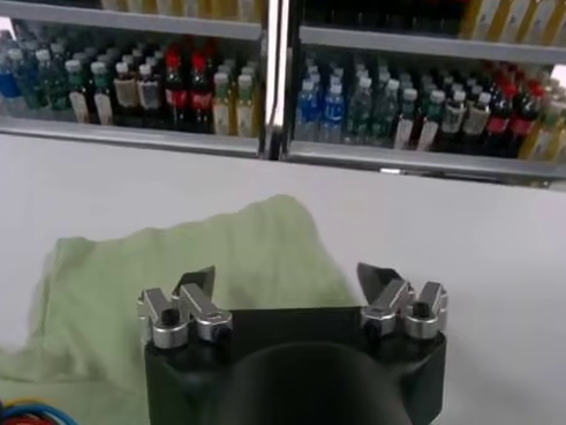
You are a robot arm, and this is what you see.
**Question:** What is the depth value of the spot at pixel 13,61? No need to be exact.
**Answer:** 44 inches.

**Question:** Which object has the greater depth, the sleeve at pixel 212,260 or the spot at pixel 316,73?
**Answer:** The spot at pixel 316,73.

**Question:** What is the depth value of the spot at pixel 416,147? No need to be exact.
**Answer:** 46 inches.

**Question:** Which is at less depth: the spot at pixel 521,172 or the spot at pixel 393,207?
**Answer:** The spot at pixel 393,207.

